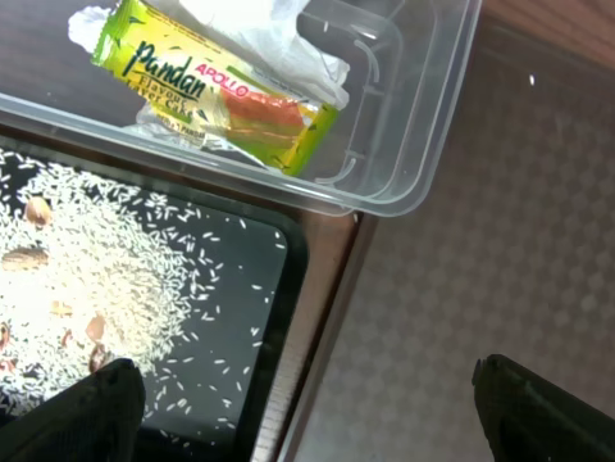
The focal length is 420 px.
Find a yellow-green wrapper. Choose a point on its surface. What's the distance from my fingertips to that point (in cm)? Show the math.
Where the fingertips would meet: at (301, 379), depth ≈ 9.5 cm
Yellow-green wrapper: at (213, 95), depth ≈ 24.8 cm
Ahead = object depth − fingertip depth = 24.8 − 9.5 = 15.3 cm
Right of the fingertips ≈ -5.4 cm
Down from the fingertips ≈ -11.5 cm
Straight-line distance = √(ahead² + right² + down²) = √(15.3² + (-5.4)² + (-11.5)²) = 19.9 cm
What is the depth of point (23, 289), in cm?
27.0
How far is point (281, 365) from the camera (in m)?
0.293
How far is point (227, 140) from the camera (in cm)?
25.0
